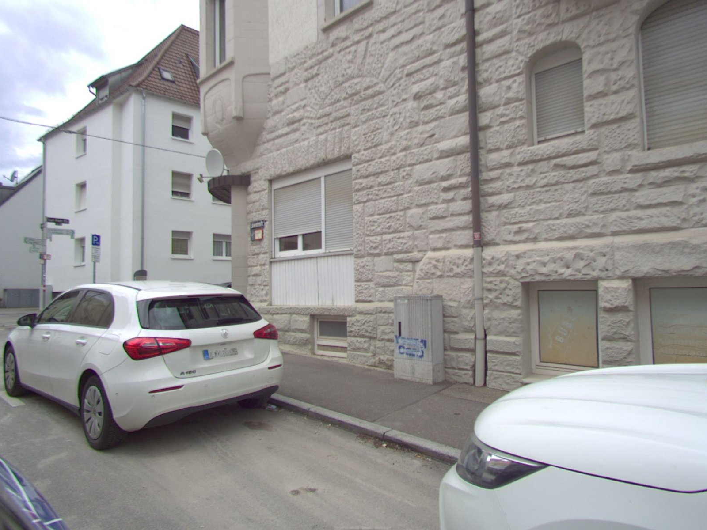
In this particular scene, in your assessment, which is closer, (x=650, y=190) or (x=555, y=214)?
(x=650, y=190)

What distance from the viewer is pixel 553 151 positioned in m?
4.89

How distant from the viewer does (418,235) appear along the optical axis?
244 inches

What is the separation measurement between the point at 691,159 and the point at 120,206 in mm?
22302

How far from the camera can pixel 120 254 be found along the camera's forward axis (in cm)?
2103

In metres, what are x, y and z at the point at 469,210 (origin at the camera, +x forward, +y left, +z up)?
(5.66, -1.50, 0.69)

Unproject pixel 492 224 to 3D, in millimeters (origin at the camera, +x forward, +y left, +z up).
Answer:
(5406, -1718, 484)

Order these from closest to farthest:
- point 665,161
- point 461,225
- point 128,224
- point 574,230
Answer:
point 665,161 → point 574,230 → point 461,225 → point 128,224

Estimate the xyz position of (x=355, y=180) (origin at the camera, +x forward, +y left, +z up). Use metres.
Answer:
(7.02, -0.04, 1.31)

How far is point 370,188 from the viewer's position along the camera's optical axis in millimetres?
6817

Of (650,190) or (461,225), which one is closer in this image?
(650,190)

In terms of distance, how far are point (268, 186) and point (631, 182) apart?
6226 mm

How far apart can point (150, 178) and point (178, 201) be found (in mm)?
1629

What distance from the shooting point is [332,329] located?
748 cm

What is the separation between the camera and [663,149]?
174 inches

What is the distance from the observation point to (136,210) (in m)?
19.8

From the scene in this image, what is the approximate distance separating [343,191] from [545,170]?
132 inches

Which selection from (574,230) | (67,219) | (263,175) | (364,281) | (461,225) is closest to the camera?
(574,230)

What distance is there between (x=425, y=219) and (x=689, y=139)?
304 centimetres

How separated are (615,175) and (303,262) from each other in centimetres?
502

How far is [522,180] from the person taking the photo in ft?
17.1

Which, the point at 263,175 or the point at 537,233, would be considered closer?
the point at 537,233

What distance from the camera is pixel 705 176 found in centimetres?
400
